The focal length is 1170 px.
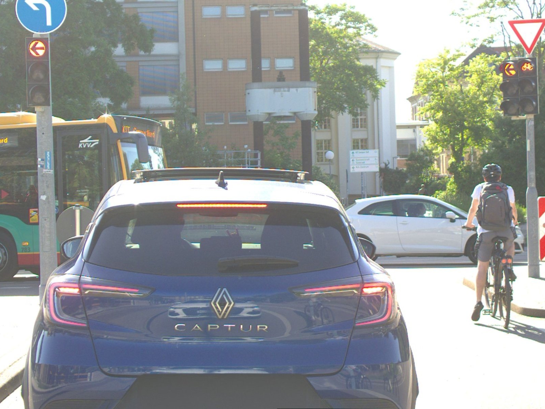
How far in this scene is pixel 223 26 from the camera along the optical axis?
7938 centimetres

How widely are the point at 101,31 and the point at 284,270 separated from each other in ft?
169

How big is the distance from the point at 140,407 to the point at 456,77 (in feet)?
246

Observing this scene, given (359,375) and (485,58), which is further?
(485,58)

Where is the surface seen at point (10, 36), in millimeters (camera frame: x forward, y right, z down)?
(50272, -11318, -7216)

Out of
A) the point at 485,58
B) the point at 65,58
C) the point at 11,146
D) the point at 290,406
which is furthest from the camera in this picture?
the point at 485,58

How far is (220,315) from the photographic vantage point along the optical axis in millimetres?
4781

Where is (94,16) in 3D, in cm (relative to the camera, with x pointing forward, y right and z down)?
(5487, -840, -877)

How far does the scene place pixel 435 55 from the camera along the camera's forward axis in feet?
257

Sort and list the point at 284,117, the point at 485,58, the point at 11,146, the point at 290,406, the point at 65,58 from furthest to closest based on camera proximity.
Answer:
the point at 485,58 > the point at 284,117 > the point at 65,58 > the point at 11,146 > the point at 290,406

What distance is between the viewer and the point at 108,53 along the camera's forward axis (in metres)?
54.2

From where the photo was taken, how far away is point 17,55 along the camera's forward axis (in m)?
51.5

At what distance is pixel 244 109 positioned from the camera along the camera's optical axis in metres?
79.5

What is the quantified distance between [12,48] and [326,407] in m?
52.7

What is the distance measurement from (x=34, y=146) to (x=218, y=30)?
195 feet

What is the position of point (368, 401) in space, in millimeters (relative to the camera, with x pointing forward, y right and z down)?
(4901, 402, 821)

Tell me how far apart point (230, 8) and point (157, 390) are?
249ft

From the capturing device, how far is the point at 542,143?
3849 cm

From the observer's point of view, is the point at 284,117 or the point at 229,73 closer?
the point at 284,117

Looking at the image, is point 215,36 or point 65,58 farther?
point 215,36

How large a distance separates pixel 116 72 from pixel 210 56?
25.1m

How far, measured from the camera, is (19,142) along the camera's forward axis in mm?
20919

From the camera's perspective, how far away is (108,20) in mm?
55594
